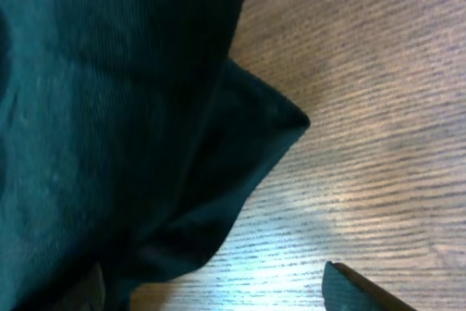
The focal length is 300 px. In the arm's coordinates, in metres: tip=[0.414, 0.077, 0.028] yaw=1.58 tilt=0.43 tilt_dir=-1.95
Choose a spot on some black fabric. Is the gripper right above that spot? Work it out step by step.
Black fabric: at (108, 137)
Spot straight below the gripper: (255, 225)
Gap right in the image: about -0.020 m
Gap up in the image: about 0.046 m
Image right, in the arm's axes = (cos(yaw), sin(yaw)) = (cos(1.58), sin(1.58)) = (-0.009, 1.000)
Image up, in the arm's axes = (-sin(yaw), cos(yaw)) = (-1.000, -0.009)
Move = gap right * image right + gap up * image up = -0.020 * (-0.009, 1.000) + 0.046 * (-1.000, -0.009) = (-0.046, -0.020) m
Target = tip + move = (0.414, 0.077) + (-0.046, -0.020) = (0.368, 0.057) m
Distance to move = sqrt((-0.046)^2 + (-0.020)^2) = 0.050 m
Lined up (within 0.02 m)? 0.050 >= 0.02, so no
